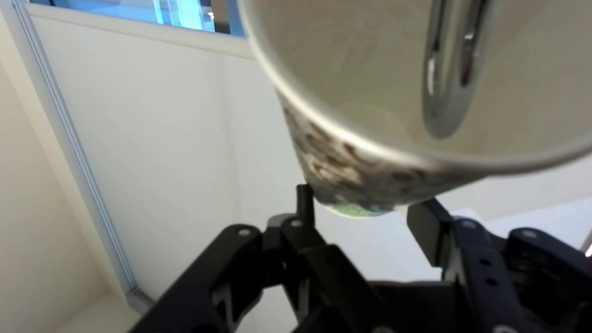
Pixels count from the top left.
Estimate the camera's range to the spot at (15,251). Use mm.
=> 1317 mm
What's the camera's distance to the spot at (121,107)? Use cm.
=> 101.5 cm
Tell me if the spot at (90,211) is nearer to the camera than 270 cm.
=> yes
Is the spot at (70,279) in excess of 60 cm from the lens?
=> yes
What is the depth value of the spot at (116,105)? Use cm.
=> 102.6 cm
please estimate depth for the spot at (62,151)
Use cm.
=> 125.2 cm
